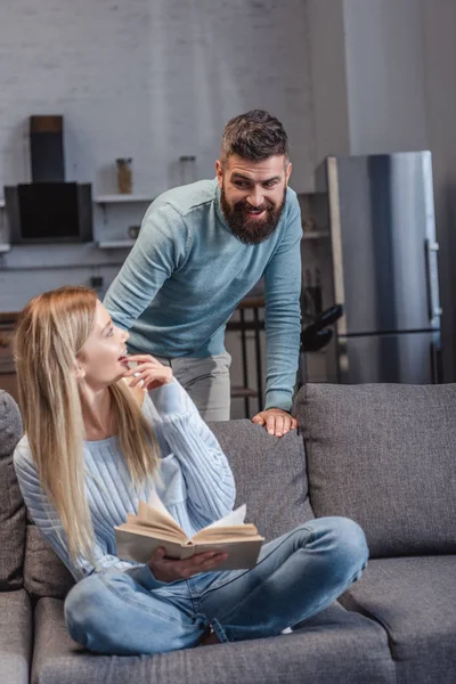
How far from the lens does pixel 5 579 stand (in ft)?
7.74

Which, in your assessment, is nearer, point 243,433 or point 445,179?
point 243,433

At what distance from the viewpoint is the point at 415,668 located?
6.45 feet

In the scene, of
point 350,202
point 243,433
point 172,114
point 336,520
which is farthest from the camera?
point 172,114

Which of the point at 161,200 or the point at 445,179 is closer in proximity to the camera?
the point at 161,200

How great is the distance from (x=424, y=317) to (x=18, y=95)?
4.15 m

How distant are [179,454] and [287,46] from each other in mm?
7281

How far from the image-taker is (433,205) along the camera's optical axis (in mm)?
6566

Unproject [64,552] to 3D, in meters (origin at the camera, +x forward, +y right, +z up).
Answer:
(2.05, -0.35, -0.44)

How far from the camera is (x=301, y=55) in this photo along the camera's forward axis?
8758 millimetres

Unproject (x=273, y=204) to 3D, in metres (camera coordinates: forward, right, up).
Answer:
(2.56, 0.12, 0.36)

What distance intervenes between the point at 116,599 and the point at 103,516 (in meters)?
0.24

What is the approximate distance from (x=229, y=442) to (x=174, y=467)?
0.46 m

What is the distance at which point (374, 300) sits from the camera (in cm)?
638

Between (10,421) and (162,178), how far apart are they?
6.33 m

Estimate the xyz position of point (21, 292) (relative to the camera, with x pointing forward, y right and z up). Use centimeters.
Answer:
(834, -178, 43)

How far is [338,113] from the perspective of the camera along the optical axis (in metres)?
7.67

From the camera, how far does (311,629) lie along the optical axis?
1979mm

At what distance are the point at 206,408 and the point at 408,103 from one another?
16.4 ft

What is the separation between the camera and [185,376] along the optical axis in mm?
2924

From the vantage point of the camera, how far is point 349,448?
8.48ft

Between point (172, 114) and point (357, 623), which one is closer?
point (357, 623)

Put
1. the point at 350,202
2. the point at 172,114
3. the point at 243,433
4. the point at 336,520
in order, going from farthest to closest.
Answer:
1. the point at 172,114
2. the point at 350,202
3. the point at 243,433
4. the point at 336,520
